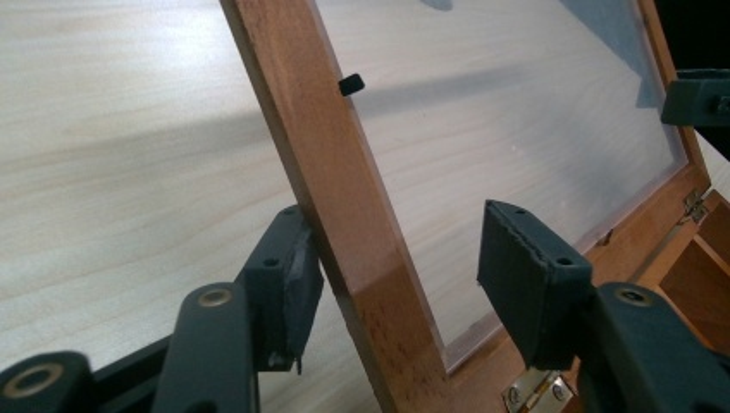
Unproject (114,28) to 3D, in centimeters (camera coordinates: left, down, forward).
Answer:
(12.7, -9.1, 18.8)

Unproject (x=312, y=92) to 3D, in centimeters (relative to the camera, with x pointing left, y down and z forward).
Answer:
(1.2, -2.6, 8.4)

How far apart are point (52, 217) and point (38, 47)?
0.295 feet

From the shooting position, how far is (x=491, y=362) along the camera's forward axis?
0.09 meters

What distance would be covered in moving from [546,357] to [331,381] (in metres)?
0.09

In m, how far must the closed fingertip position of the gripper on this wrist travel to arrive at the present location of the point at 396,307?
0.03

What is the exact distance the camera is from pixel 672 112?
199mm

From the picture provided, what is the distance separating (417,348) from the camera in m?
0.09

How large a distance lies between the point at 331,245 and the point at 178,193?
0.342ft

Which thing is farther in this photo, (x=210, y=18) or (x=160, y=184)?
(x=210, y=18)

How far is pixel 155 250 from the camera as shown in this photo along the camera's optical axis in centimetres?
14.0

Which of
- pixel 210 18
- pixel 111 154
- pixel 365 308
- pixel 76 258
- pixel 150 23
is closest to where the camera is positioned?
pixel 365 308

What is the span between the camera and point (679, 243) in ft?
0.59

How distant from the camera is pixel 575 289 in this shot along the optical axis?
0.224 feet

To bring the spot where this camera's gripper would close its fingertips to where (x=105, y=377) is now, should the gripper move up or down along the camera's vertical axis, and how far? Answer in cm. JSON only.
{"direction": "down", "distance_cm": 1.9}

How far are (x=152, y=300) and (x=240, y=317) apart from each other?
9.0cm

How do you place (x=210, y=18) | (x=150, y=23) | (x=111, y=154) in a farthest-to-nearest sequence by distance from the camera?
(x=210, y=18), (x=150, y=23), (x=111, y=154)

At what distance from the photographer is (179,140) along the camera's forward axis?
0.17m

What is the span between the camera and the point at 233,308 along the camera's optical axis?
6.3cm

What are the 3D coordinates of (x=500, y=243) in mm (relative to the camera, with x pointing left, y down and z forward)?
(-31, 8, 86)

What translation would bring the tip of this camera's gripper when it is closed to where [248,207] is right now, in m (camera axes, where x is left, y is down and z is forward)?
(0.061, -0.007, 0.050)

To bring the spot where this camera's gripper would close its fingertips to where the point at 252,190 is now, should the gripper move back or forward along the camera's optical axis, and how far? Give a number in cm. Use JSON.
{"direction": "forward", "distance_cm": 5.5}

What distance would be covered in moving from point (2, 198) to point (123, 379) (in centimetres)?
11.9

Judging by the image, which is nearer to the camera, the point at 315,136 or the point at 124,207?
the point at 315,136

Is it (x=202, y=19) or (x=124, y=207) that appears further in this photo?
(x=202, y=19)

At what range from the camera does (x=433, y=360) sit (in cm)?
8.7

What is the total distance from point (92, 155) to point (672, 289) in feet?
0.97
